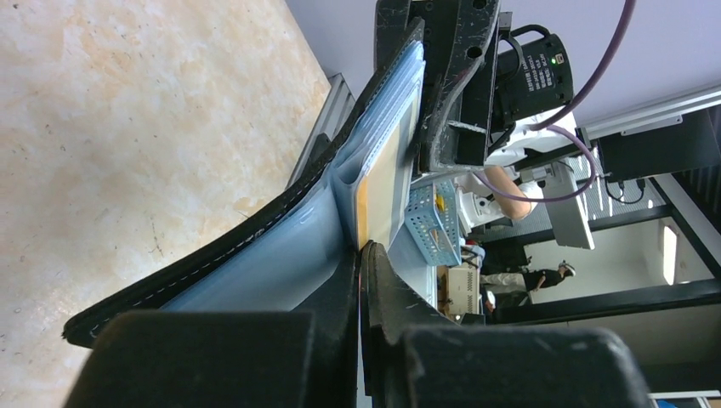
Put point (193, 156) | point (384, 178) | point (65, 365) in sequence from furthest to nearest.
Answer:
point (193, 156), point (65, 365), point (384, 178)

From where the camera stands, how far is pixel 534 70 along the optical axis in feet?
0.90

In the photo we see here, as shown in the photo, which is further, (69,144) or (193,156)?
(193,156)

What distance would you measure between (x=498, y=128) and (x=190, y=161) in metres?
0.28

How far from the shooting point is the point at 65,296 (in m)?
0.22

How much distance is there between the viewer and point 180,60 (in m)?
0.36

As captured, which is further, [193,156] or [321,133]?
[321,133]

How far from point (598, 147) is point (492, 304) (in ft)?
11.72

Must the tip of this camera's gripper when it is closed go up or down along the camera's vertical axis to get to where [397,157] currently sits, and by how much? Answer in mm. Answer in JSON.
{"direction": "up", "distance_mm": 37}

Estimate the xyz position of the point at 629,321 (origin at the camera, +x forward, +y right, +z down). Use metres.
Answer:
(3.721, 2.695, 1.205)

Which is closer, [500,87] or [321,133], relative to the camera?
[500,87]

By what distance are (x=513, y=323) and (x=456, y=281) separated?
5.068ft

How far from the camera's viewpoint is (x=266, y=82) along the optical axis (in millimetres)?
492

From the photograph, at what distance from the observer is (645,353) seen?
359.0 cm

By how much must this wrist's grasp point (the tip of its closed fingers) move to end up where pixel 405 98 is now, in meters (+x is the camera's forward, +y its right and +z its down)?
(-0.021, 0.014, -0.056)

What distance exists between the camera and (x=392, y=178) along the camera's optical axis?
0.459 feet

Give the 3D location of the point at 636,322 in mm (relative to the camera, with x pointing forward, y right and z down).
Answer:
(3697, 2748, 1206)

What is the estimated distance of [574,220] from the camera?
0.97 m

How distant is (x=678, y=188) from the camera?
405.3 cm

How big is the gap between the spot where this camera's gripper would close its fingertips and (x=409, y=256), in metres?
0.71

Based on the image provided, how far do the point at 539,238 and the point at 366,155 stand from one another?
4.78m

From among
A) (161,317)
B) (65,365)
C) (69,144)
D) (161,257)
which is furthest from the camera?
(161,257)

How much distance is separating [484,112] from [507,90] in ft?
0.29

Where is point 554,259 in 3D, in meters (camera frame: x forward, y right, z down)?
(4.404, 2.269, 0.670)

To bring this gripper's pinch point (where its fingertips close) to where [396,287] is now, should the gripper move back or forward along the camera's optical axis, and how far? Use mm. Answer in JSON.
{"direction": "back", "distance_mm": 47}

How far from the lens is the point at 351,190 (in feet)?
0.36

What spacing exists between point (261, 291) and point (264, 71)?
1.500 ft
